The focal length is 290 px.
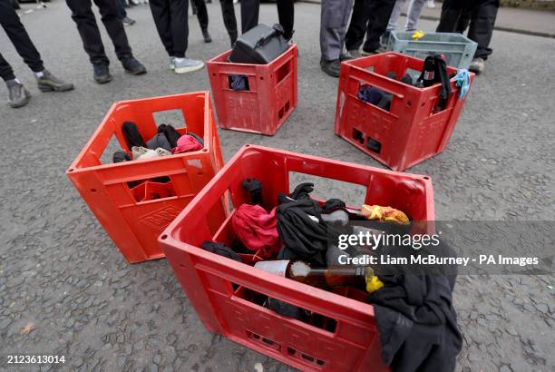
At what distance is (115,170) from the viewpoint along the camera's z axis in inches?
37.9

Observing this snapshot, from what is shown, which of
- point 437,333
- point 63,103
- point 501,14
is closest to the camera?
point 437,333

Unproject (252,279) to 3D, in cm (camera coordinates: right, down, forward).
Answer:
(-6, 23, 69)

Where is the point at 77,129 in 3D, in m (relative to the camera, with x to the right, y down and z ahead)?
(-1.67, -0.47, 2.39)

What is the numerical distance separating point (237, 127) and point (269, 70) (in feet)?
1.83

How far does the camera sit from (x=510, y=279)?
122 cm

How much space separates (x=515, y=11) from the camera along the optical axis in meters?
5.81

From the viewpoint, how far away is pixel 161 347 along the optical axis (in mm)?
1051

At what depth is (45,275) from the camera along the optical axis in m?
1.30

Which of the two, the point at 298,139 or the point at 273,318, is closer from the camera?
the point at 273,318

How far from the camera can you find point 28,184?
181 centimetres

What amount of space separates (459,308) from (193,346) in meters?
1.03

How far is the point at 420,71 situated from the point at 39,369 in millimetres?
2539

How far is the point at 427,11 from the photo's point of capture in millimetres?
6188

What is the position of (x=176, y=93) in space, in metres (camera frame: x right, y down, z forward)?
(-1.01, -0.93, 2.87)

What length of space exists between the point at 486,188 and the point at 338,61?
194 centimetres

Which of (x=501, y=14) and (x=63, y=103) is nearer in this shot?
(x=63, y=103)

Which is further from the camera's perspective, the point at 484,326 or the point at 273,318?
the point at 484,326

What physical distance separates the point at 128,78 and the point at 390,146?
2.92 metres

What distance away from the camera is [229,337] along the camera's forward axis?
1.05 meters

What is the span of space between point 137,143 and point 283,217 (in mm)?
939

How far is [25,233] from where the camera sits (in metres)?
1.50

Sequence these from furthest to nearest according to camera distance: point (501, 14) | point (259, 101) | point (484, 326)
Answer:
point (501, 14) → point (259, 101) → point (484, 326)
